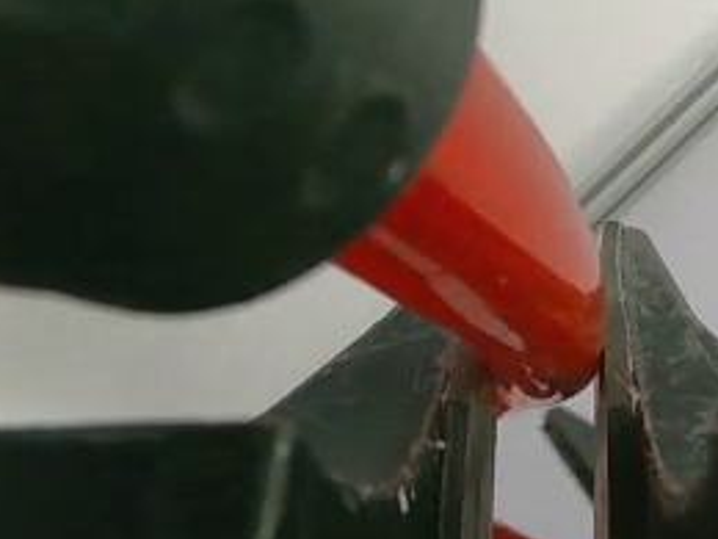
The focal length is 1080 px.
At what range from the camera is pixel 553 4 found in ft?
2.25

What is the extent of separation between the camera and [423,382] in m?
0.09

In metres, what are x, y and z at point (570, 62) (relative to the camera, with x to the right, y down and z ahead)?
(0.145, -0.142, 0.729)

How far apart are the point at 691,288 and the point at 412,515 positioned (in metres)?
0.75

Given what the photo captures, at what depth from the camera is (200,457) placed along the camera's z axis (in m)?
0.04

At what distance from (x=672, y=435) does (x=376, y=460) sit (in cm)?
2.1

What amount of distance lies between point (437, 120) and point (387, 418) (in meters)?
0.03

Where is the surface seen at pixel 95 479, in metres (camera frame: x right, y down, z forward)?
(-0.008, 0.006, 0.037)

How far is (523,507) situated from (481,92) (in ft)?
2.53

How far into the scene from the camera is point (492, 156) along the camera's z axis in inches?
3.15

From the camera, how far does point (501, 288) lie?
0.09 m

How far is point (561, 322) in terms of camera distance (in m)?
0.10

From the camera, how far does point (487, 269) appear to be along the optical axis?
0.09 m

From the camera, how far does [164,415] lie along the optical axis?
2.701ft

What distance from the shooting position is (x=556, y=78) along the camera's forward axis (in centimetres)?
73.6

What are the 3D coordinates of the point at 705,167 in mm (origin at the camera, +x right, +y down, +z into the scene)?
(262, -76, 794)
